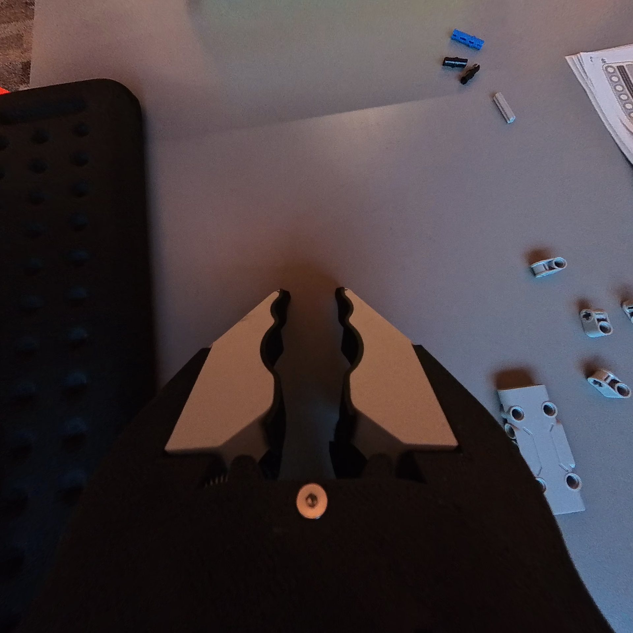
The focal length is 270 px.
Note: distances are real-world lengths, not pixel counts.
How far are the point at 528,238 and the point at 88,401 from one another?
0.25 meters

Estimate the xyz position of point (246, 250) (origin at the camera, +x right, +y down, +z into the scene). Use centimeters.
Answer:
(-4.3, -4.1, 16.3)

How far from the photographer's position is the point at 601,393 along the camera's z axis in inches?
5.53

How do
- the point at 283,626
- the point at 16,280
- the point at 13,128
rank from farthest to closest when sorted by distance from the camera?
the point at 13,128 → the point at 16,280 → the point at 283,626

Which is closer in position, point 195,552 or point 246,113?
point 195,552

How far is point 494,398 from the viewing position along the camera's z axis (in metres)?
0.14

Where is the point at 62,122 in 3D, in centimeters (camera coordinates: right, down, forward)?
(-15.3, -11.6, 16.0)

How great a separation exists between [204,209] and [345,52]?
0.16 meters

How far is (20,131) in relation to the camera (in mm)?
158

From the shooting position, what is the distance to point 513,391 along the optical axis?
13.5 centimetres

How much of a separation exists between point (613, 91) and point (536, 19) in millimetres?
83

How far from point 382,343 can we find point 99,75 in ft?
0.92

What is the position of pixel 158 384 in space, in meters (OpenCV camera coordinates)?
(-0.086, 0.037, 0.144)

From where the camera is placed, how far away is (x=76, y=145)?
15.6 cm

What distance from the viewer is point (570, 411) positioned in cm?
13.9

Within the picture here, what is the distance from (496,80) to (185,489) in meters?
0.29

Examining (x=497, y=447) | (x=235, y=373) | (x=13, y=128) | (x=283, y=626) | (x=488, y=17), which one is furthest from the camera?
(x=488, y=17)

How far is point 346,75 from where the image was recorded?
7.66 inches

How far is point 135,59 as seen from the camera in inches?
7.85

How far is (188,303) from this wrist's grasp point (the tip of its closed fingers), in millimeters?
73

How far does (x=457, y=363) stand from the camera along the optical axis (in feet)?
0.48

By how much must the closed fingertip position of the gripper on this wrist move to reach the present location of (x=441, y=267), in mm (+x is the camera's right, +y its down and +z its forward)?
(76, -16, 6)

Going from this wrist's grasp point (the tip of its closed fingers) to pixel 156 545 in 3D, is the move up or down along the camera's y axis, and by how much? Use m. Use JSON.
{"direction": "down", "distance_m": 0.052}

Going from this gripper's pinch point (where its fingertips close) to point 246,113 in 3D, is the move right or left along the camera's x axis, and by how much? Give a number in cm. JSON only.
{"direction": "left", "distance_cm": 4.8}

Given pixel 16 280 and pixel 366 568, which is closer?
pixel 366 568

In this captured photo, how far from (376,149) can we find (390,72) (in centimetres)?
7.0

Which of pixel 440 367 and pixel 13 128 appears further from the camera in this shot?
pixel 13 128
